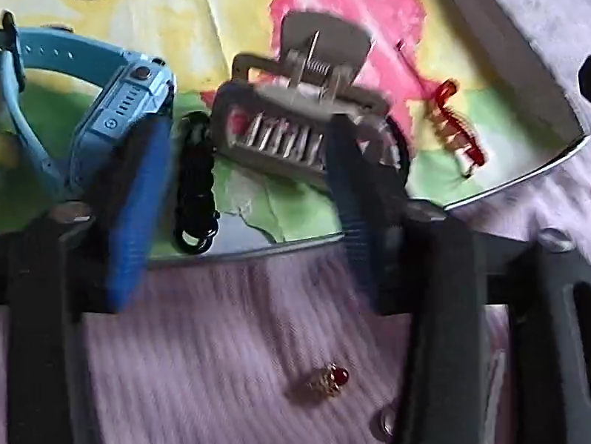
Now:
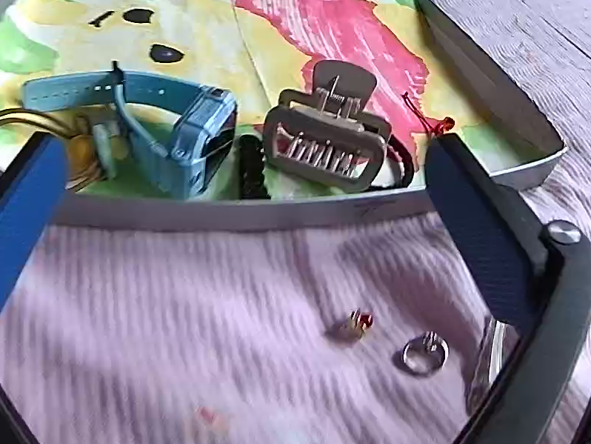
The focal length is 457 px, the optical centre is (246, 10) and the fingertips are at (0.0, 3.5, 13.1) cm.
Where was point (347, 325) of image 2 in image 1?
[316, 382]
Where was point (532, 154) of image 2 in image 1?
[548, 137]
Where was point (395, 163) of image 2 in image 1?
[387, 147]
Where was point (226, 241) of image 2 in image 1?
[158, 278]
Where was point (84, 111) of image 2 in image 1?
out of view
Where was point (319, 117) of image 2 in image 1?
[290, 98]
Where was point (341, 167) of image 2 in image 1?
[319, 158]
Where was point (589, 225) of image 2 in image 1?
out of view
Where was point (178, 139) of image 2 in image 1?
[76, 159]
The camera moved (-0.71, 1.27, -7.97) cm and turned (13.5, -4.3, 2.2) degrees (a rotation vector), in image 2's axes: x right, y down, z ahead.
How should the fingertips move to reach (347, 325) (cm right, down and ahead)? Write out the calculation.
Same point in image 1: (316, 382)
Lens distortion: too large to triangulate
Depth ≈ 16.2 cm
Right of the camera ≈ 4.4 cm
Down from the camera ≈ 13.8 cm
Offset = (right, down, depth) - fingertips = (4.4, 13.8, 16.2) - (0.0, 3.5, 13.1) = (4.4, 10.3, 3.1) cm
If I closed now, would that point be between the fingertips? no
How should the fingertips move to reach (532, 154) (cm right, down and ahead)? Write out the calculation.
Same point in image 1: (548, 137)
Lens distortion: noticeable, but triangulation still works here
With the camera's turn undone = (548, 137) rotated by (-13.5, 4.3, -2.2) degrees = (643, 261)
Parallax in x = 643 - 532 = 111 px
Pixels from centre = 643 - 246 = 397 px
Depth = (focal length * move right - pixels from centre * move ahead) / parallax = (457 * (-0.71) - 397 * (-7.97)) / 111 = (-324.47 - (-3164.09)) / 111 = 2839.62 / 111 = 25.6 cm
Right of the camera ≈ 19.6 cm
Down from the camera ≈ 9.8 cm
Offset = (right, down, depth) - fingertips = (19.6, 9.8, 25.6) - (0.0, 3.5, 13.1) = (19.6, 6.3, 12.5) cm
If I closed now, would that point be between the fingertips? no
